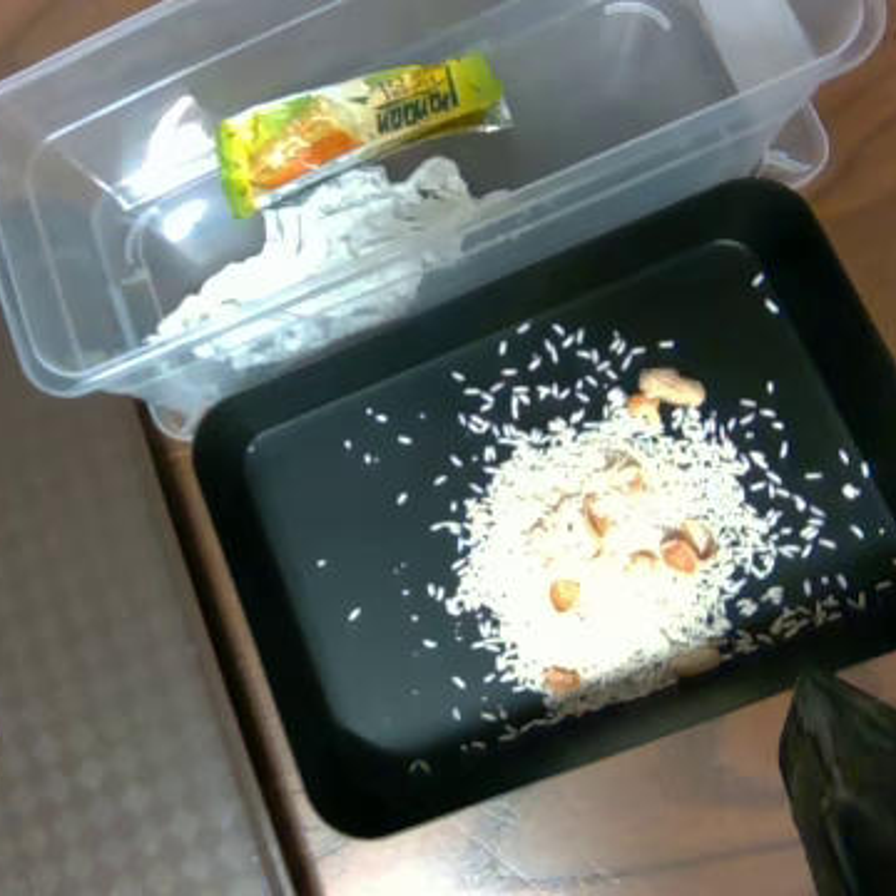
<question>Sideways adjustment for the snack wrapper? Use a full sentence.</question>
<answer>The TCP must translate sideways to align with the snack wrapper, by 1.4 inches to the left.</answer>
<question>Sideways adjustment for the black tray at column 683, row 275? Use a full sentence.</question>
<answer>The TCP must translate sideways to align with the black tray, by 5.4 inches to the right.</answer>
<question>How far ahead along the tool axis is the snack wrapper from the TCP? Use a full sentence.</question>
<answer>Along the gripper's pointing direction, the snack wrapper lies ahead of the fingertips by 12.6 inches.</answer>
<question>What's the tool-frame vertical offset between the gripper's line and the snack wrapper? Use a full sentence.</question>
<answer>From the hand camera's perspective, the snack wrapper is offset from the gripper centerline by 1.8 inches up.</answer>
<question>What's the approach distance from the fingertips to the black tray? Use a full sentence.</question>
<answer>Along where the gripper points, the separation between its tips and the black tray is 11.3 inches.</answer>
